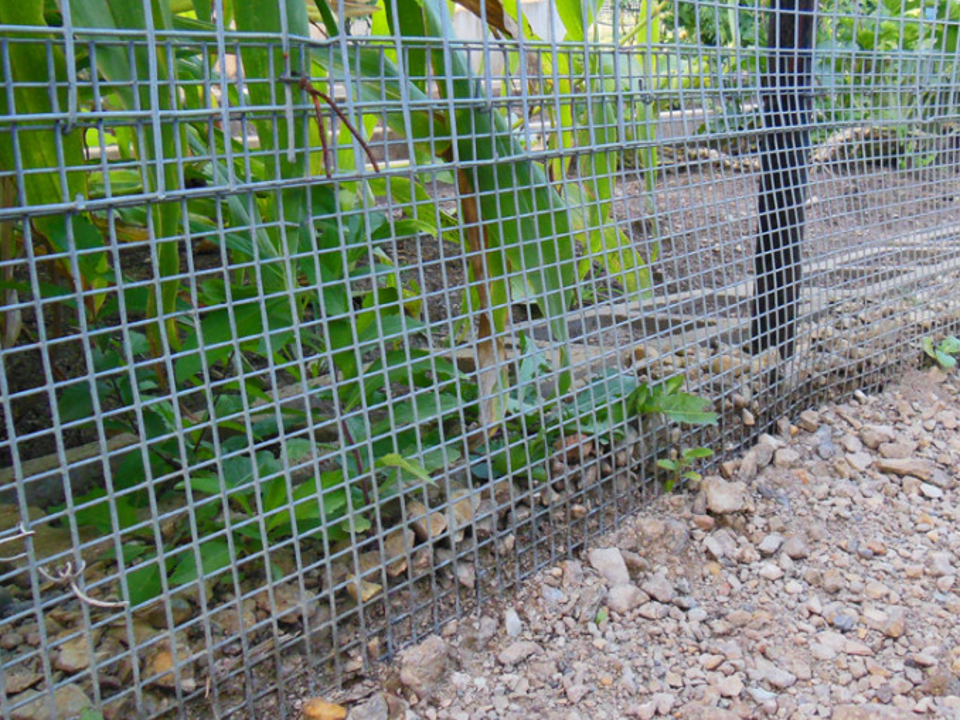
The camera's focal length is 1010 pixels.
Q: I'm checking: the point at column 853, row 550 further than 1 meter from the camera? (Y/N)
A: N
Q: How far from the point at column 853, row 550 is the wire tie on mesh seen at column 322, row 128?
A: Around 0.512 meters
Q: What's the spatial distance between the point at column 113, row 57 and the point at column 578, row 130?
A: Around 0.322 meters
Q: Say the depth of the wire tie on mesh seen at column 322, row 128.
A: Around 0.564 meters
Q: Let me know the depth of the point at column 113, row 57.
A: Around 0.502 meters
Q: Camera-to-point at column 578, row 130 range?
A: Around 0.732 meters
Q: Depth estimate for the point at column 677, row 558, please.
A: Around 0.753 meters
